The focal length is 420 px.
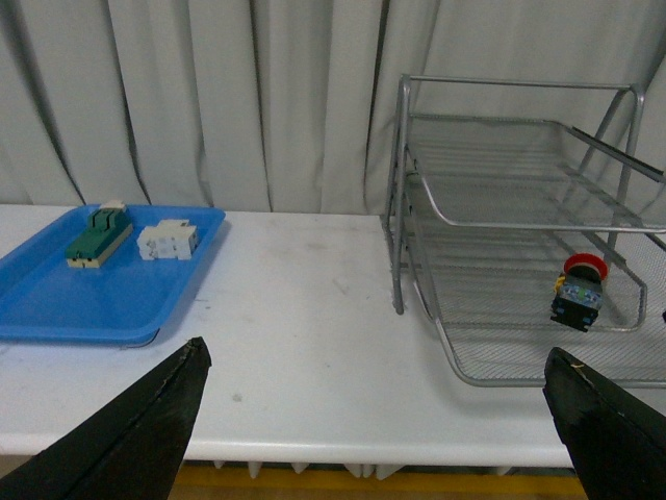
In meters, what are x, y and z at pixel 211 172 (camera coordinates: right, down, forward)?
(-0.208, -0.145, 0.715)

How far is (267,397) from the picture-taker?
1.350ft

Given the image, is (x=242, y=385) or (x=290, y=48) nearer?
(x=242, y=385)

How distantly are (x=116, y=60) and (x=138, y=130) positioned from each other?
10.5cm

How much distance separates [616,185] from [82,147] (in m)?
0.809

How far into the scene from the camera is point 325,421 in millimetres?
390

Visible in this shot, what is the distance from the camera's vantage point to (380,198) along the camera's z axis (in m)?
0.742

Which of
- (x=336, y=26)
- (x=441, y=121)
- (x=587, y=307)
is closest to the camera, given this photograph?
(x=587, y=307)

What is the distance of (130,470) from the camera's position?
70mm

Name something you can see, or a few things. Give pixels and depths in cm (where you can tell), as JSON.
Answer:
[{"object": "tray", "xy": [62, 302]}, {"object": "button", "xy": [579, 294], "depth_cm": 37.2}]

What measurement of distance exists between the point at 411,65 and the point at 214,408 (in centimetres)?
53.2

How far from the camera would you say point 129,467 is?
0.070 meters

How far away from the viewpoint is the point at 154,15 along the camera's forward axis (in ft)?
1.901

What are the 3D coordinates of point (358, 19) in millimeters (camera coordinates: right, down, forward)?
(36, -329, 573)

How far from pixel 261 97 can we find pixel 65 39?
0.959 feet

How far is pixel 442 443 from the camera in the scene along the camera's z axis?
373 millimetres

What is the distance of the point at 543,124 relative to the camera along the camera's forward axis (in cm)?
65.4

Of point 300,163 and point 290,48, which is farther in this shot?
point 300,163
